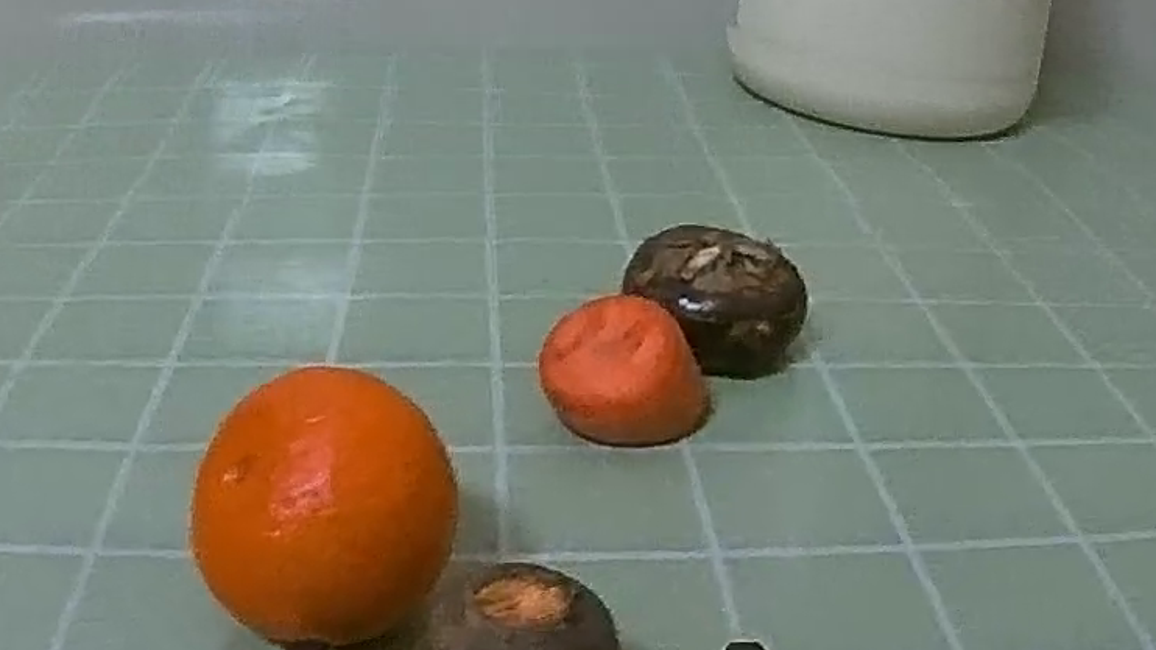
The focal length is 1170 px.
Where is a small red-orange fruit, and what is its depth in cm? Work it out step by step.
Position in the image: (620, 368)
Edges: (585, 302), (654, 446)
Size in pixels = √((654 - 585)² + (446 - 302)²) = 160 px
Physical size ≈ 3.1 cm
Distance = focal length · physical size / size in pixels = 1170 · 3.1 / 160 = 22.7 cm
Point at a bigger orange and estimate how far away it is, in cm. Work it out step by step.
Position in the image: (324, 505)
Edges: (193, 489), (455, 527)
Size in pixels = √((455 - 193)² + (527 - 489)²) = 265 px
Physical size ≈ 3.9 cm
Distance = focal length · physical size / size in pixels = 1170 · 3.9 / 265 = 17.2 cm
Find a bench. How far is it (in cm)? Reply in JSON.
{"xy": [1077, 560], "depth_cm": 19.8}
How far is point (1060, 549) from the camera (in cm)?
20.0
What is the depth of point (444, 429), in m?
0.231
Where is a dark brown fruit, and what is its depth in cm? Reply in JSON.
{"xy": [718, 298], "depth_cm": 24.5}
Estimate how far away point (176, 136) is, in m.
0.381
